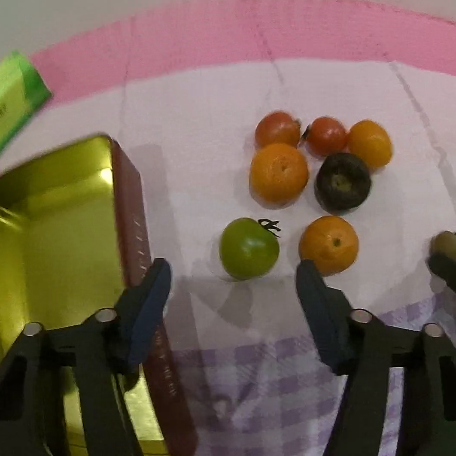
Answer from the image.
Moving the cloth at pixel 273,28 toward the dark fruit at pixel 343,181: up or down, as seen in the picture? down
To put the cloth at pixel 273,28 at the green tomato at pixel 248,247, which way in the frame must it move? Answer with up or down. down
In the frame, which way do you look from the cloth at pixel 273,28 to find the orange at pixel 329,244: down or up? down
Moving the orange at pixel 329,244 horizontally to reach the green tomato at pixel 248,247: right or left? left
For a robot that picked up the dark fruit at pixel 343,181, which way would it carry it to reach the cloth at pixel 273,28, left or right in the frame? left
